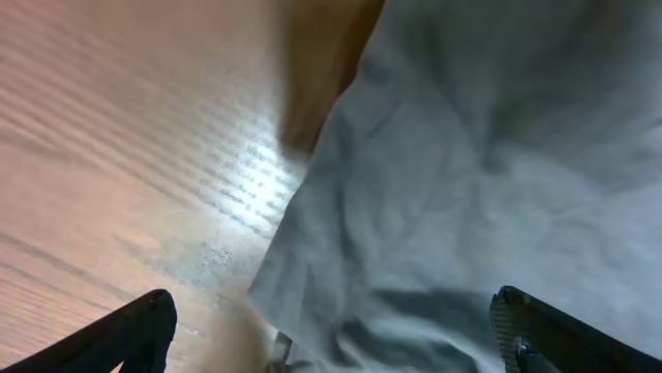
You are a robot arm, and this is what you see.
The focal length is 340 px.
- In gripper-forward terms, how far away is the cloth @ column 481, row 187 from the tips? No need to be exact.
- 3 inches from the fingertips.
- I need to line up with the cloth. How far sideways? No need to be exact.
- Looks like 3 inches right.
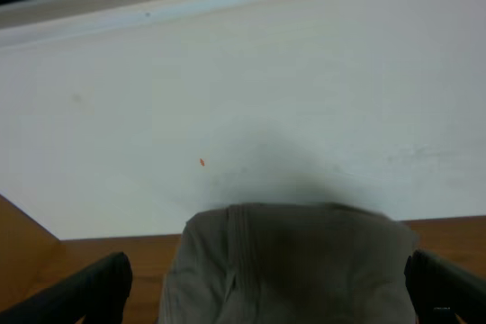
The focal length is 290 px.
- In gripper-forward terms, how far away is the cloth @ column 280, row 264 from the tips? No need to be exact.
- 7 inches from the fingertips.
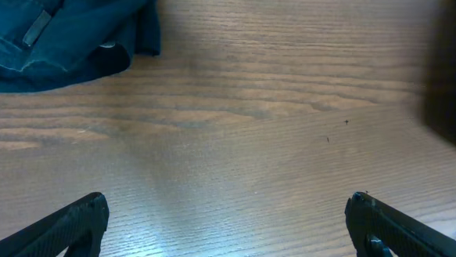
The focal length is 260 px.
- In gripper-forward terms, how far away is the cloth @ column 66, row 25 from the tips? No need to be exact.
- 5 inches from the fingertips.
